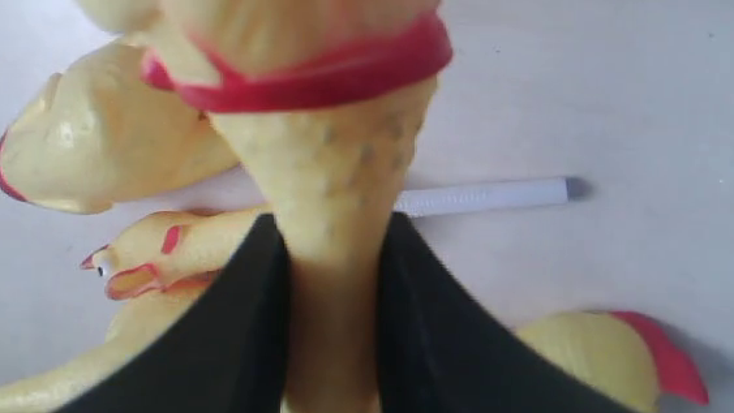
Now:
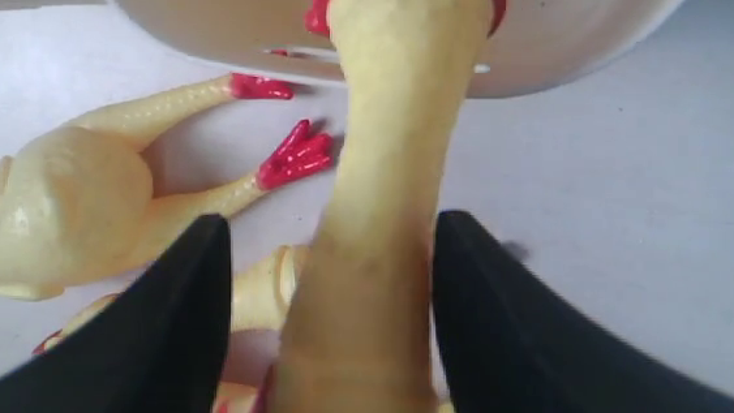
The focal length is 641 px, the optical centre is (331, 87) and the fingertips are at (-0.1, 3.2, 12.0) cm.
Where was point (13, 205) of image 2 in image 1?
[60, 118]
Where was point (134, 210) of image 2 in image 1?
[180, 130]
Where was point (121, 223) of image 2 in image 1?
[166, 142]
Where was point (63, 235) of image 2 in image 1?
[107, 151]
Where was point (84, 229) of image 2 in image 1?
[128, 146]
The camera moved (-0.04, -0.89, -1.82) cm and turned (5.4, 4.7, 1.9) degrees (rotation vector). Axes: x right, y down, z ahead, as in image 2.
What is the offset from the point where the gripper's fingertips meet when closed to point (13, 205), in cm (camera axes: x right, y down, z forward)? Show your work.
In image 1: (60, 118)
Lens distortion: small, but the parallax is too slight for a reliable depth
Estimated depth ~ 30.9 cm
Right of the camera ~ -15.2 cm
Down from the camera ~ 5.6 cm
Offset = (right, down, depth) - fingertips = (-15.2, 5.6, 30.9) - (-0.1, 3.2, 12.0) = (-15.1, 2.4, 18.9) cm
If I closed now, would that point be between the fingertips? no
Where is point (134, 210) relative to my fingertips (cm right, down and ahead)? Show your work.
In image 1: (180, 130)
Lens distortion: small
Corrected for the turn = (180, 130) rotated by (-5.4, -4.7, -1.9) degrees = (124, 199)
Parallax in y = 199 - 210 = -11 px
Pixels from centre = 199 - 87 = 112 px
Depth = (focal length * move down - pixels from centre * move ahead) / parallax = (641 * (-0.89) - 112 * (-1.82)) / (-11) = (-570.49 - (-203.84)) / (-11) = -366.65 / (-11) = 33.3 cm
Right of the camera = (x - centre x) * depth / focal length = (134 - 331) * 33.3 / 641 = -10.2 cm
Down from the camera = (y - centre y) * depth / focal length = (210 - 87) * 33.3 / 641 = 6.4 cm
Offset = (right, down, depth) - fingertips = (-10.2, 6.4, 33.3) - (-0.1, 3.2, 12.0) = (-10.1, 3.2, 21.3) cm
If I closed now, would that point be between the fingertips? no
